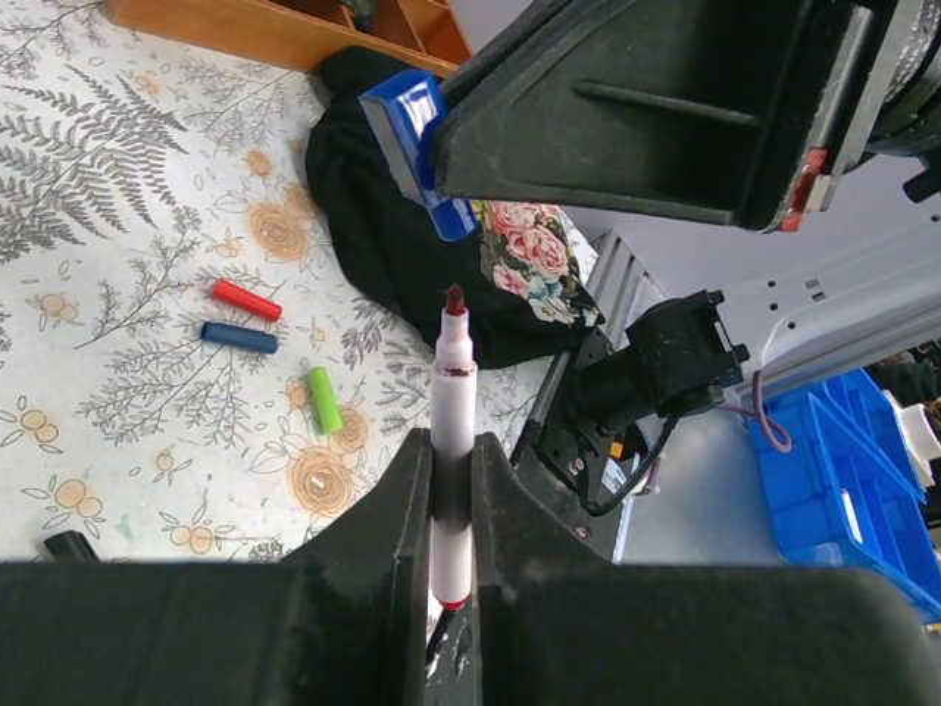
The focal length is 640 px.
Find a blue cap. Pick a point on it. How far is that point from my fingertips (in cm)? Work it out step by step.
Where the fingertips would meet: pixel (452, 442), depth ≈ 14.9 cm
Blue cap: pixel (415, 127), depth ≈ 11.8 cm
Forward = object depth − fingertip depth = 11.8 − 14.9 = -3.1 cm
Right of the fingertips ≈ -0.6 cm
Down from the fingertips ≈ -6.3 cm
Distance = √(forward² + right² + down²) = √((-3.1)² + (-0.6)² + (-6.3)²) = 7.0 cm
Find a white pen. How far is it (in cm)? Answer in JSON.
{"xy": [452, 386], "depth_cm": 11.8}
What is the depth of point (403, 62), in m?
0.545
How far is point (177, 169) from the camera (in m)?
0.388
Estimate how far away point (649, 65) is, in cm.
13.6
